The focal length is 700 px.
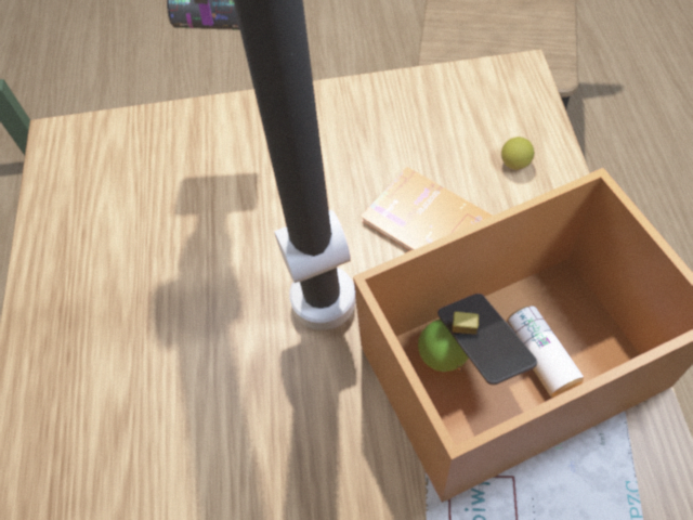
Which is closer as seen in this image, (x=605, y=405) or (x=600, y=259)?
(x=605, y=405)

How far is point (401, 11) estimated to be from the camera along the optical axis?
2.757 meters

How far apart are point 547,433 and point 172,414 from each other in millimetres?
542

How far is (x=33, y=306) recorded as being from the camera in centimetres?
116.9

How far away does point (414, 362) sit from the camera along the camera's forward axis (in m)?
1.066

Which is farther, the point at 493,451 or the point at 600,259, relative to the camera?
the point at 600,259

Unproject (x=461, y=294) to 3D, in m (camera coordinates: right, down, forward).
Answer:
(0.176, 0.052, 1.068)

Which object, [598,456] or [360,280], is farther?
[598,456]

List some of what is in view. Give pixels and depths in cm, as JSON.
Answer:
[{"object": "book", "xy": [419, 211], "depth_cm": 119.4}, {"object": "block", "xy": [465, 323], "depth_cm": 96.8}, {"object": "ball", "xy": [518, 153], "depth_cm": 120.3}, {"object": "can", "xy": [546, 351], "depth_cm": 100.6}]

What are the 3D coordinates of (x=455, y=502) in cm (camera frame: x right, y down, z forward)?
(14.9, 33.2, 96.0)

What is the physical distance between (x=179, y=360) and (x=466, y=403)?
447 millimetres

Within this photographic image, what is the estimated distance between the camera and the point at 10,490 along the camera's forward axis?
3.319ft

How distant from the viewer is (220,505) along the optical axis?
981mm

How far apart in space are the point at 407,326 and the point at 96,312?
0.511 metres

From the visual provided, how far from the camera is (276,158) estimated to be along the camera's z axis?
77.0 cm

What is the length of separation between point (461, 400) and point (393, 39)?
1.952 meters

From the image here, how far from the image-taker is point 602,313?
108.8 cm

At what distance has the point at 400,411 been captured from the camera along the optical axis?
0.981 metres
